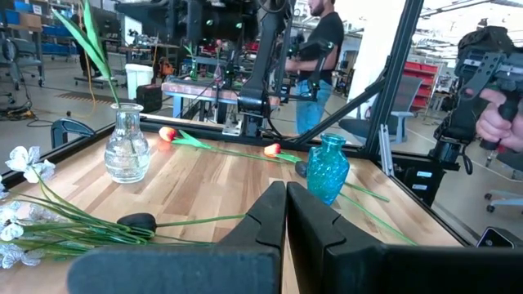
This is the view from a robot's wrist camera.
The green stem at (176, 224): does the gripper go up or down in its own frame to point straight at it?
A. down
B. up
A.
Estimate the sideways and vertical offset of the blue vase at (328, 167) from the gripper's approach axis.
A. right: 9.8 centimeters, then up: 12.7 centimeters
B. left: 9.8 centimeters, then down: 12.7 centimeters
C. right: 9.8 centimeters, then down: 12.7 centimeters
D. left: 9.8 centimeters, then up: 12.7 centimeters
C.
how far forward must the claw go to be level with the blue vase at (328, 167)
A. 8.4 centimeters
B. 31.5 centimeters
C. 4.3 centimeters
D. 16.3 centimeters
B.
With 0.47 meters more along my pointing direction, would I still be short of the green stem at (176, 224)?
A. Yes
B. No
B.
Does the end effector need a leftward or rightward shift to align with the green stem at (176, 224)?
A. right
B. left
B.
